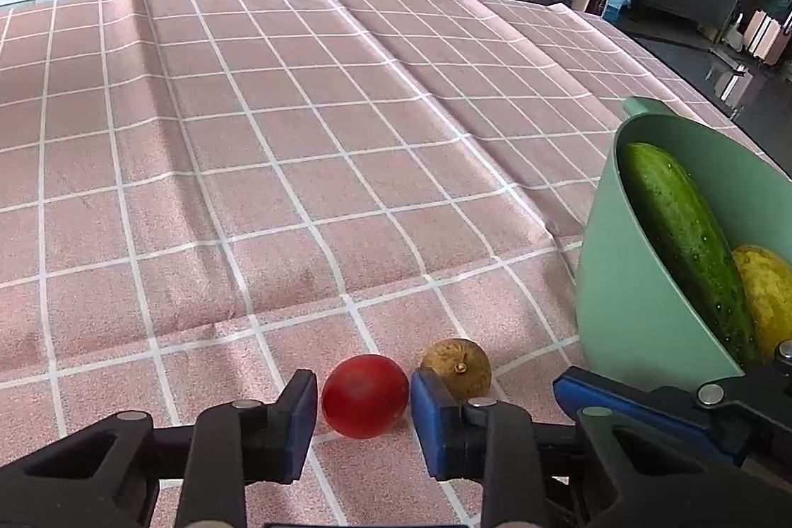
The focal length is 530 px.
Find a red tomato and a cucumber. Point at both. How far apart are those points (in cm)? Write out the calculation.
Red tomato: at (368, 388), depth: about 15.8 cm
Cucumber: at (678, 222), depth: about 18.6 cm
Difference in the image plane: about 13.6 cm
Depth difference = 18.6 - 15.8 = 2.8 cm
Straight-line distance = sqrt(difference in the image plane^2 + depth difference^2) = sqrt(13.6^2 + 2.8^2) = 13.9 cm
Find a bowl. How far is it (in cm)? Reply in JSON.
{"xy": [643, 337], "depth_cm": 15.1}
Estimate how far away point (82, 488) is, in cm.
6.3
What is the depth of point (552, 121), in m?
0.36
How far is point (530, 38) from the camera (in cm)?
46.7
